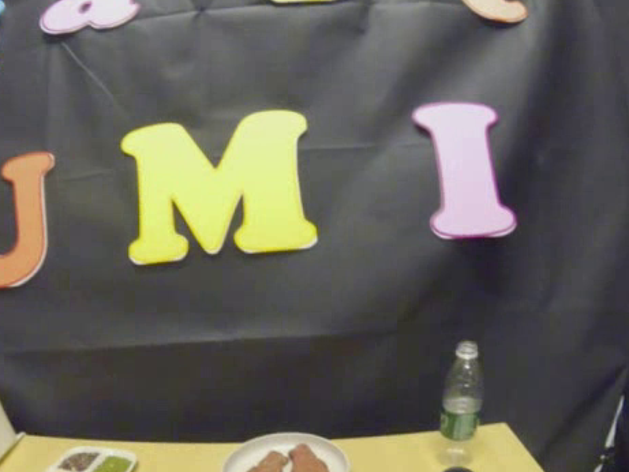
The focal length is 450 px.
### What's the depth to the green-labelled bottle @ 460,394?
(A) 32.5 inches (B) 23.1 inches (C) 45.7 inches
(B) 23.1 inches

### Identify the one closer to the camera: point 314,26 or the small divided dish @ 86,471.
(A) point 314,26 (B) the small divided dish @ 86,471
(B) the small divided dish @ 86,471

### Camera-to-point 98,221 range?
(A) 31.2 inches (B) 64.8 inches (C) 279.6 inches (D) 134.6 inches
(A) 31.2 inches

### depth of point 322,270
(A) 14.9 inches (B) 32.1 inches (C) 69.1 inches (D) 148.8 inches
(B) 32.1 inches

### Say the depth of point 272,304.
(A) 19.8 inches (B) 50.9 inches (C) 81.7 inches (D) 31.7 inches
(D) 31.7 inches

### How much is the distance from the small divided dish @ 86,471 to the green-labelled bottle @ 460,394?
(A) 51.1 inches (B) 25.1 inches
(B) 25.1 inches

